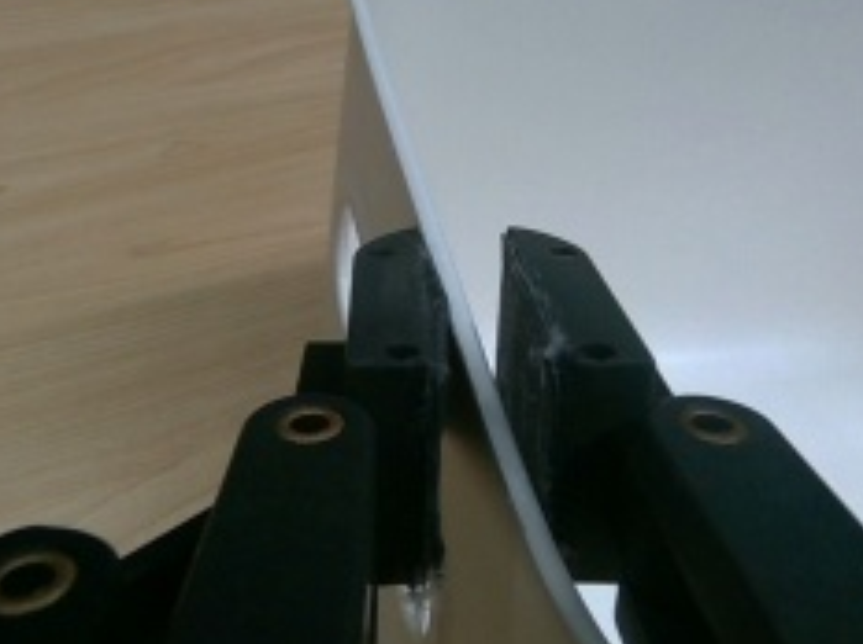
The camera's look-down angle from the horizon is 46°.
